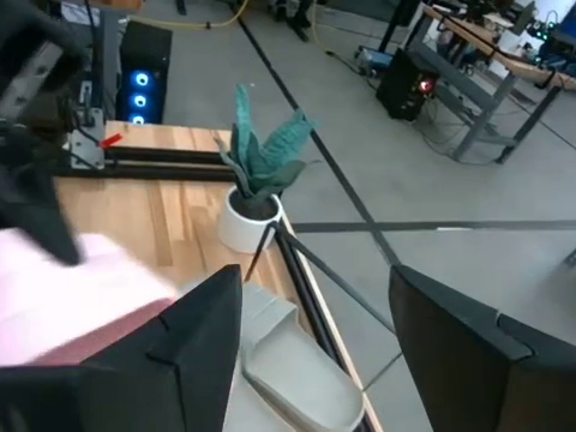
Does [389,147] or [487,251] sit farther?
[389,147]

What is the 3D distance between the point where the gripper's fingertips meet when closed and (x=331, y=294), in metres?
1.76

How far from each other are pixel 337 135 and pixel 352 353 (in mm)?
1856

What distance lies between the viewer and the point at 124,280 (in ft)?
0.63

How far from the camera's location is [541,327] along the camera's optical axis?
2.08 m

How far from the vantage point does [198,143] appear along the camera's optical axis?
845mm

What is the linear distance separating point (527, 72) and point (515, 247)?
1.33m

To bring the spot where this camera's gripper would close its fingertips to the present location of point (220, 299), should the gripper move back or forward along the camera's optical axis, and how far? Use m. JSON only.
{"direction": "back", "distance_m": 0.028}

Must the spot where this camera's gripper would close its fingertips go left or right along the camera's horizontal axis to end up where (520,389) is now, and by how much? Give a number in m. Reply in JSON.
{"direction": "right", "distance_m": 0.025}

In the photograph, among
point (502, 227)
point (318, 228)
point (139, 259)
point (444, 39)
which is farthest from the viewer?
point (444, 39)

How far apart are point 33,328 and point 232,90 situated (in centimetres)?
310.2

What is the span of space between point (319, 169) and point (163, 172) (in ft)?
6.34

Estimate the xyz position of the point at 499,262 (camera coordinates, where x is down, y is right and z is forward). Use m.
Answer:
(0.285, 1.309, 2.411)

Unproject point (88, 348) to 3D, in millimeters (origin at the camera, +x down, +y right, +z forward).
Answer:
(56, -84, 165)

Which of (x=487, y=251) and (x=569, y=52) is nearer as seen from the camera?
(x=487, y=251)

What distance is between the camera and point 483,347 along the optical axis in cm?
6.8

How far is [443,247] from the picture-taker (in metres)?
2.35

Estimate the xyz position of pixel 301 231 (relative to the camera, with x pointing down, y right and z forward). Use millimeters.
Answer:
(79, 73, 2084)

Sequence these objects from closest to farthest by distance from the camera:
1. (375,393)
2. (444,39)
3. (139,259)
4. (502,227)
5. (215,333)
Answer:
(215,333), (139,259), (375,393), (502,227), (444,39)

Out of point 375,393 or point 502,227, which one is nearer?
point 375,393

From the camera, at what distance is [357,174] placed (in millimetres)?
2680

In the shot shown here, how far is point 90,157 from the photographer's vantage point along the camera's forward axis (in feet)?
2.20

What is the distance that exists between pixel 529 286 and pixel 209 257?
2337 millimetres

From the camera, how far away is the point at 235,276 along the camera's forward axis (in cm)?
9.5

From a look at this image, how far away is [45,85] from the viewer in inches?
8.59

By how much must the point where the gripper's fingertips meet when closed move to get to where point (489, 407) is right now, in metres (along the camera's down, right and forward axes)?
(0.015, 0.024, -0.043)

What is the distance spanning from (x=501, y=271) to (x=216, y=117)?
207.8 cm
